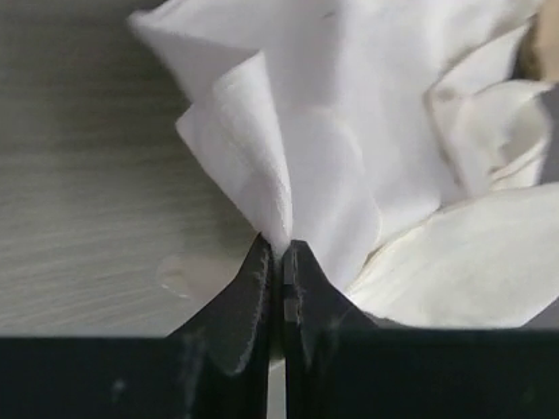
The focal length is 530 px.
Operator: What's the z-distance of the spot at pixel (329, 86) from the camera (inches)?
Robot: Around 16.3 in.
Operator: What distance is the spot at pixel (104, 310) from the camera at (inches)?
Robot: It's 13.8 in away.
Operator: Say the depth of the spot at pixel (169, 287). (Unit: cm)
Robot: Roughly 36.9 cm.
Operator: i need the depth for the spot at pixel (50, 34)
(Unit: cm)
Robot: About 30.9 cm from the camera.
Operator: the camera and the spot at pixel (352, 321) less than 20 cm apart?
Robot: yes
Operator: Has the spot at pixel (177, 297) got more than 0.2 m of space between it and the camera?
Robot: yes
